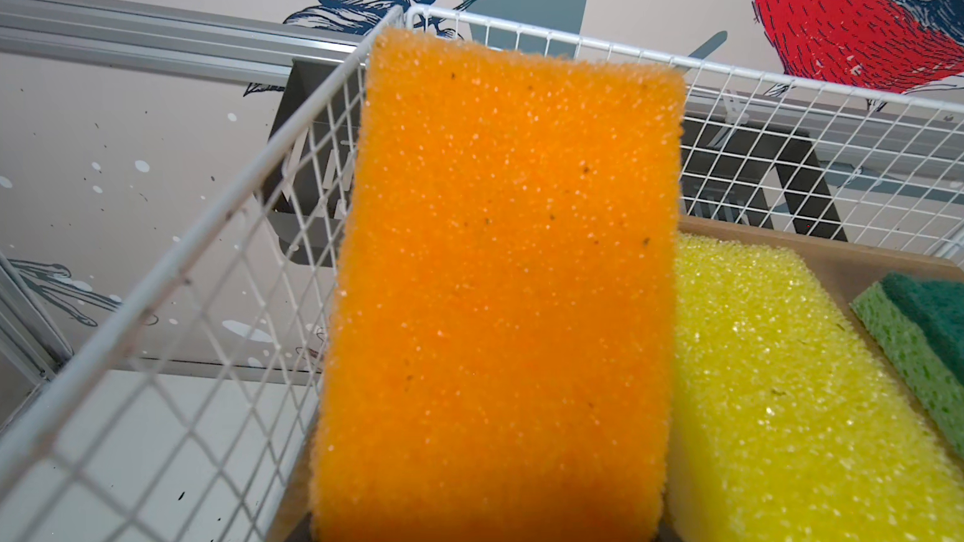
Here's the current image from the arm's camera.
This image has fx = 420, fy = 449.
**Drawing a vertical line through the yellow sponge at [821, 428], how many of the orange sponge at [498, 299] and the yellow sponge at [821, 428] lie strictly to its right in the picture: none or one?**
None

**Which side of the orange sponge at [498, 299], right or left in the image, would need padding to protect it from a sideways knock against the yellow sponge at [821, 428]?**
Right

**Turn the image a quarter turn anticlockwise: which of the orange sponge at [498, 299] or the yellow sponge at [821, 428] is then nearer the left-hand edge?**
The orange sponge

